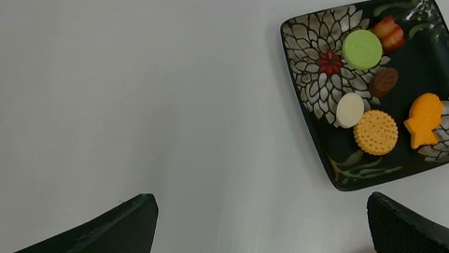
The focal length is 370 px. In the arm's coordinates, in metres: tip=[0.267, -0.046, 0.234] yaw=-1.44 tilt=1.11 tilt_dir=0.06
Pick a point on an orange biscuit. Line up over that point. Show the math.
Orange biscuit: at (375, 132)
Spot straight below the gripper: (229, 225)
Offset right in the image ≈ 0.147 m
Offset up in the image ≈ 0.094 m
Image right, in the arm's axes = (cos(yaw), sin(yaw)) = (cos(-1.44), sin(-1.44)) = (0.130, -0.991)
Image up, in the arm's axes = (-sin(yaw), cos(yaw)) = (0.991, 0.130)
Move = offset right × image right + offset up × image up = 0.147 × (0.130, -0.991) + 0.094 × (0.991, 0.130) = (0.112, -0.133) m
Goal = tip + move = (0.267, -0.046) + (0.112, -0.133) = (0.379, -0.179) m
Distance to move = √(0.112² + (-0.133)²) = 0.174 m
Already lined up (within 0.02 m)? 0.174 ≥ 0.02, so no
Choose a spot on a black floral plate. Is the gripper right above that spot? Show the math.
Black floral plate: at (427, 62)
Spot straight below the gripper: (229, 225)
Offset right in the image ≈ 0.217 m
Offset up in the image ≈ 0.181 m
Image right, in the arm's axes = (cos(yaw), sin(yaw)) = (cos(-1.44), sin(-1.44)) = (0.130, -0.991)
Image up, in the arm's axes = (-sin(yaw), cos(yaw)) = (0.991, 0.130)
Move = offset right × image right + offset up × image up = 0.217 × (0.130, -0.991) + 0.181 × (0.991, 0.130) = (0.208, -0.192) m
Goal = tip + move = (0.267, -0.046) + (0.208, -0.192) = (0.475, -0.238) m
Distance to move = √(0.208² + (-0.192)²) = 0.283 m
Lined up (within 0.02 m)? 0.283 ≥ 0.02, so no
